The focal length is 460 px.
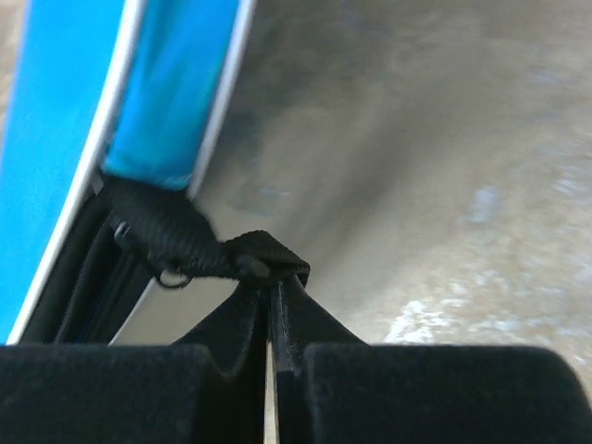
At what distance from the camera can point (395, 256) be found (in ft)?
0.699

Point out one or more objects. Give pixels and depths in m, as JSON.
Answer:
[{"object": "blue cover", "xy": [73, 117], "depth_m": 0.099}]

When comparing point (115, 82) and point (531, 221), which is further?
point (531, 221)

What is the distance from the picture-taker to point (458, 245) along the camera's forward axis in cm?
19.9

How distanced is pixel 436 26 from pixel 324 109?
58mm

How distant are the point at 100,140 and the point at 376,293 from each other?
0.160 m

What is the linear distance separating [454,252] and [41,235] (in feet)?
0.524

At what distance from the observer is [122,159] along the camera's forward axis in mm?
97

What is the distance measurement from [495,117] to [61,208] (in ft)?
0.516

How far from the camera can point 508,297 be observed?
0.636 ft

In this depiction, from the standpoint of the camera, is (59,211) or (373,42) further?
(373,42)

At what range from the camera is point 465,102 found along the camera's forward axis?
7.21 inches

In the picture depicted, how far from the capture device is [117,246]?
0.116 meters

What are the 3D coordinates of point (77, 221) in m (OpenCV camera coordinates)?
(-0.051, 0.000, 0.104)

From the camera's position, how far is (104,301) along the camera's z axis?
0.413ft

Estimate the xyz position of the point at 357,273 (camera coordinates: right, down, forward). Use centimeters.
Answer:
(3.0, 2.5, 22.5)

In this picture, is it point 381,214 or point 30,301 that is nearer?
point 30,301

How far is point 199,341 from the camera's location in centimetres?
8.0
